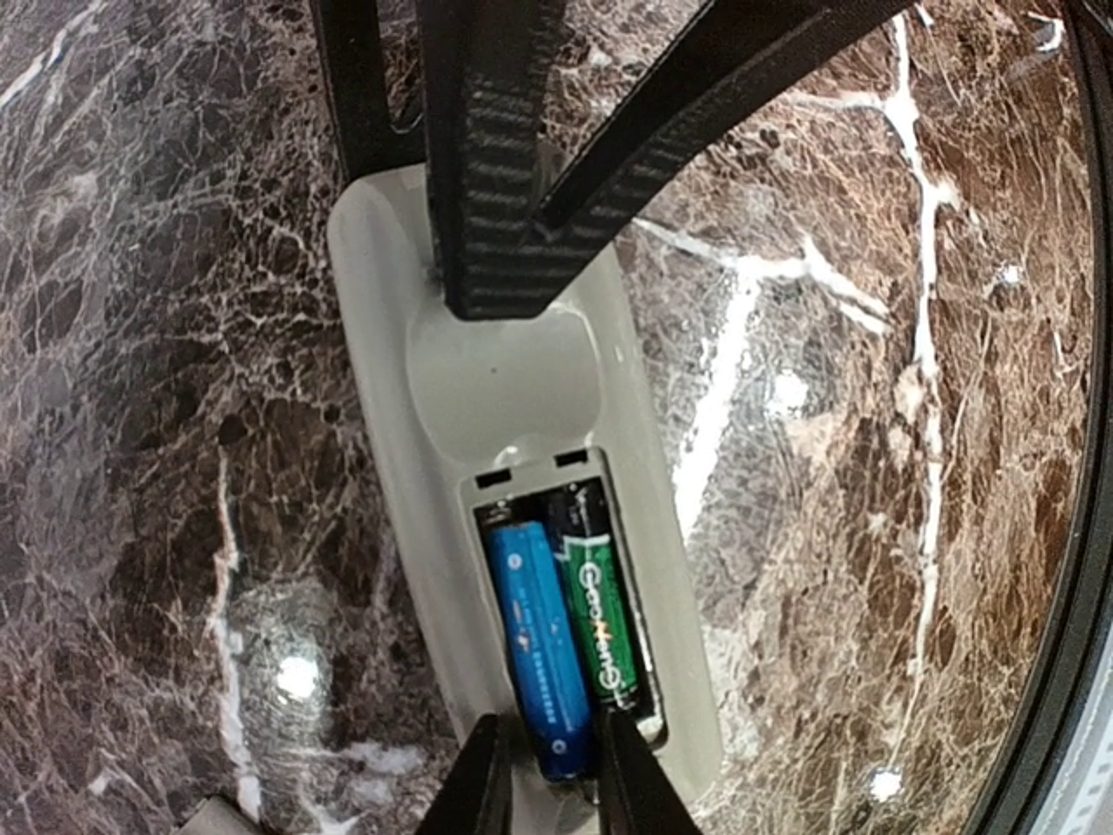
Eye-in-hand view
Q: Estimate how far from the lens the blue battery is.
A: 88 mm
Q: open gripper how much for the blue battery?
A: 10 mm
